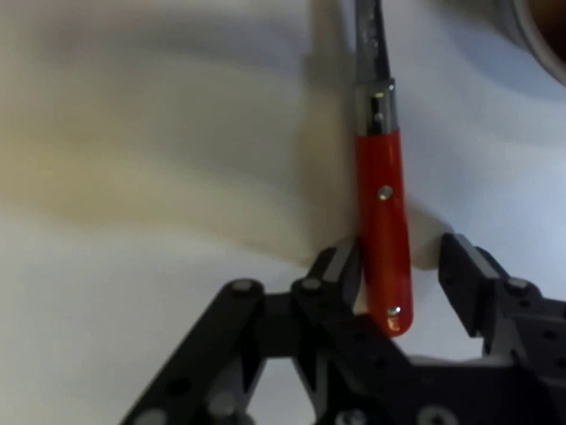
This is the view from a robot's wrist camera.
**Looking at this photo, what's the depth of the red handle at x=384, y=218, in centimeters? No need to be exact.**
14 cm

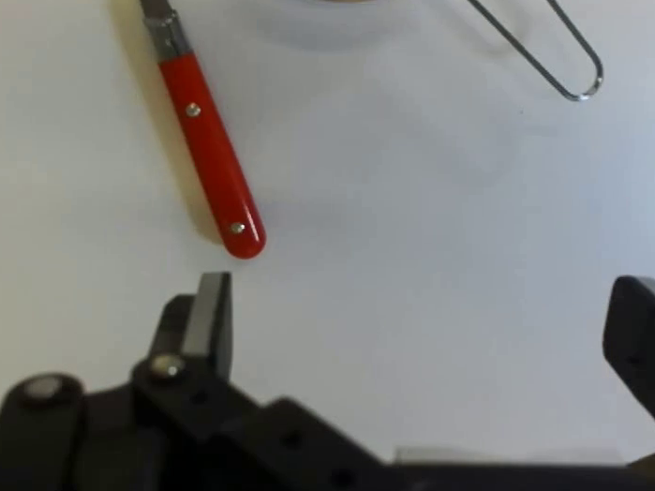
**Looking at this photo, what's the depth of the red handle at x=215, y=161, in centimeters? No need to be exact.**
26 cm

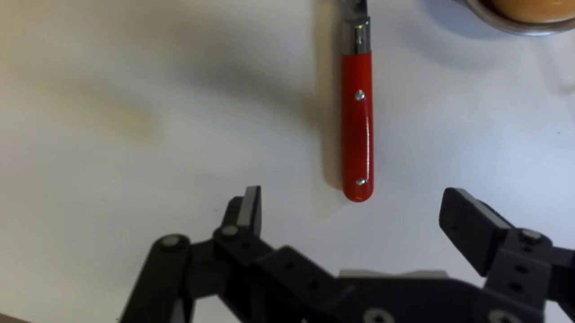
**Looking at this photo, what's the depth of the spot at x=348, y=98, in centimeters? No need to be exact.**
17 cm

